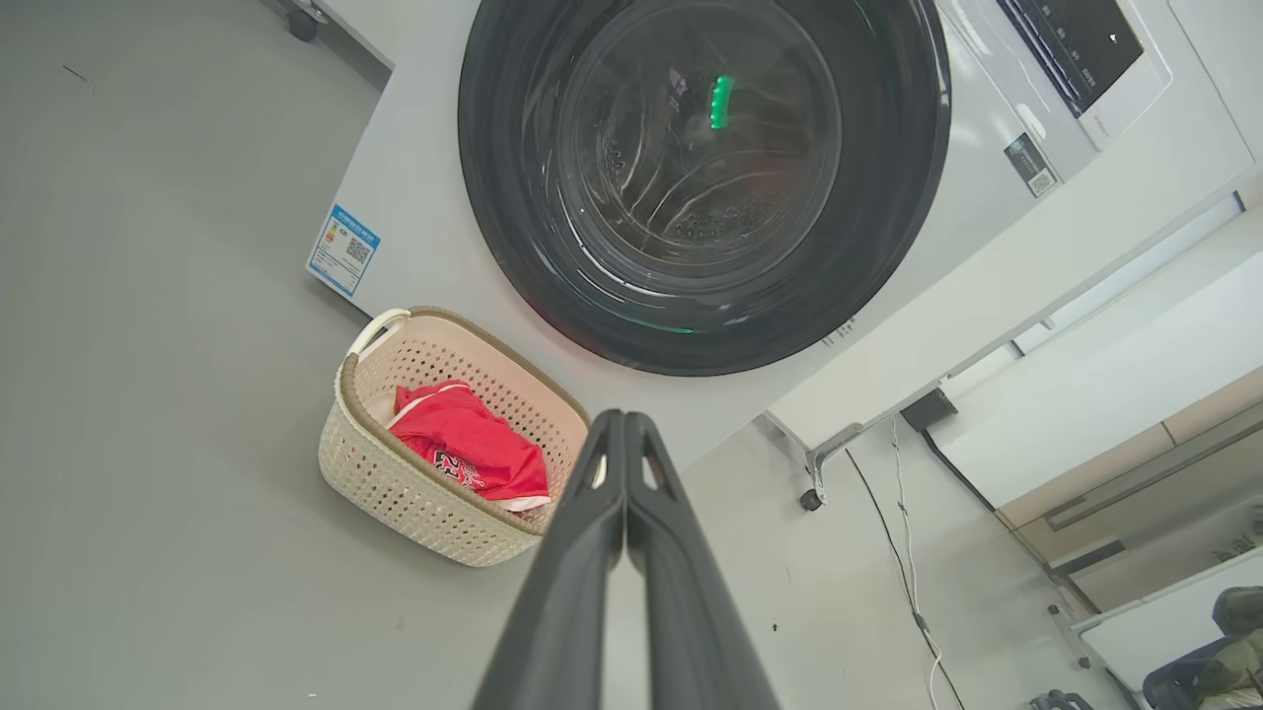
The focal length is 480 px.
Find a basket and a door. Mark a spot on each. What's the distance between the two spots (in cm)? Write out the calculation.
Basket: at (395, 483), depth ≈ 42.0 cm
Door: at (898, 197), depth ≈ 43.7 cm
Gap in the image plane ≈ 51.9 cm
Depth gap = 43.7 − 42.0 = 1.7 cm
Distance = √(gap in the image plane² + depth gap²) = √(51.9² + 1.7²) = 51.9 cm
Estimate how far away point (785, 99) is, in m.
0.43
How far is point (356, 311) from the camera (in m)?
0.62
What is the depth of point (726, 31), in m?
0.41
